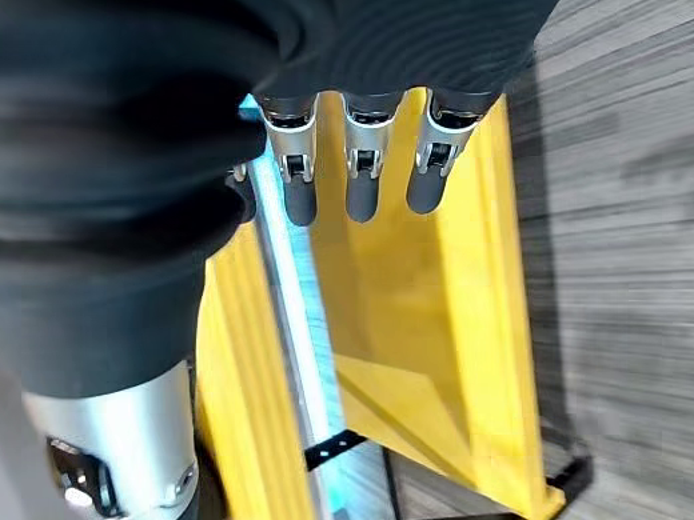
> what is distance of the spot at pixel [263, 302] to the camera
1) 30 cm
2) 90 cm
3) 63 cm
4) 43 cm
1)
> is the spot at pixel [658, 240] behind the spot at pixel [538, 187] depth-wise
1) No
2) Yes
1)
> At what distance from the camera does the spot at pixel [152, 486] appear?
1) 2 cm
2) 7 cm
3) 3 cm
2)
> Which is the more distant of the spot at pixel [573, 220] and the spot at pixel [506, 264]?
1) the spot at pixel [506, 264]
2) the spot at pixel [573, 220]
2)
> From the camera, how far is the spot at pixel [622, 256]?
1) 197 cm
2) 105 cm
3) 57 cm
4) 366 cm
3)
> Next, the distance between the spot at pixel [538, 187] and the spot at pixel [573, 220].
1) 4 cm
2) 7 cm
2)
